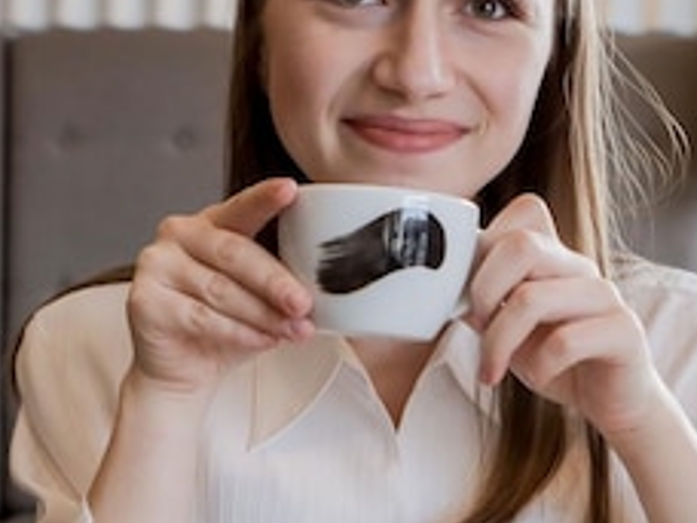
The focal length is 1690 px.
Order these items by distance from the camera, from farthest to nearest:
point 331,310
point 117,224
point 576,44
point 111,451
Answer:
point 117,224 > point 576,44 > point 111,451 > point 331,310

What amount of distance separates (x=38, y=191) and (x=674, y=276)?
210 centimetres

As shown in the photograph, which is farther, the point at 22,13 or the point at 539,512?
the point at 22,13

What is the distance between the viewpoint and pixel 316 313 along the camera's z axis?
87 cm

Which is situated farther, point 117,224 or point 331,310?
point 117,224

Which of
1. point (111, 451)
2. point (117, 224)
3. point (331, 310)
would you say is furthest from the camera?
point (117, 224)

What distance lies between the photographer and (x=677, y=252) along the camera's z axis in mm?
3181

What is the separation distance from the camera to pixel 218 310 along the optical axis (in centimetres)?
92

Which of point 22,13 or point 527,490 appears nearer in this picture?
point 527,490

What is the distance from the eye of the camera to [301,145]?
3.73ft

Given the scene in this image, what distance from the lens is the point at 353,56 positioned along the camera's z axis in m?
1.09

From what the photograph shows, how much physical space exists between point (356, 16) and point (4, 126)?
2.20 meters

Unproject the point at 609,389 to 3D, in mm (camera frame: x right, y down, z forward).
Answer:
(145, 72, 937)

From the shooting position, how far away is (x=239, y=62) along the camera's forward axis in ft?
4.20

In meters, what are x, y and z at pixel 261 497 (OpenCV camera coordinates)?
(-0.06, 0.16, 1.12)

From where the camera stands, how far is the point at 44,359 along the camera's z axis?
1233 millimetres

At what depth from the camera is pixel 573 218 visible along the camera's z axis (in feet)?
4.05

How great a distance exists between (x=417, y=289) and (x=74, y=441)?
423mm

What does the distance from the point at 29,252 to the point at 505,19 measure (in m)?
2.16

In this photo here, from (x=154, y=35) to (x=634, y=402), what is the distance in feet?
7.87

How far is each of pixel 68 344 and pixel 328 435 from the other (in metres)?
0.22

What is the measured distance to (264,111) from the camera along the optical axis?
1.30m

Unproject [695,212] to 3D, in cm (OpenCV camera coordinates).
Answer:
(66, -9, 321)
